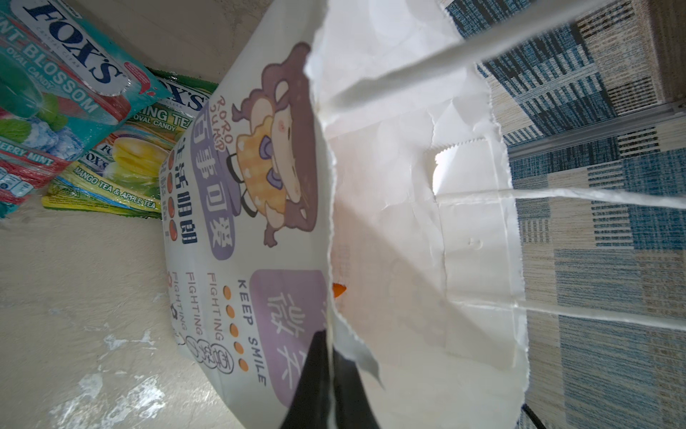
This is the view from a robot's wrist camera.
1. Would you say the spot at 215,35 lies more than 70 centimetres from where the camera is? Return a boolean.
False
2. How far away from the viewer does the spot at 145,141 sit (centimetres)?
24
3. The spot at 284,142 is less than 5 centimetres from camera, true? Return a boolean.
False
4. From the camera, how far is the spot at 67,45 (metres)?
0.20
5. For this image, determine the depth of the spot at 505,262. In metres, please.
0.20
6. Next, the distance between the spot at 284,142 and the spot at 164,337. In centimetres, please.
27
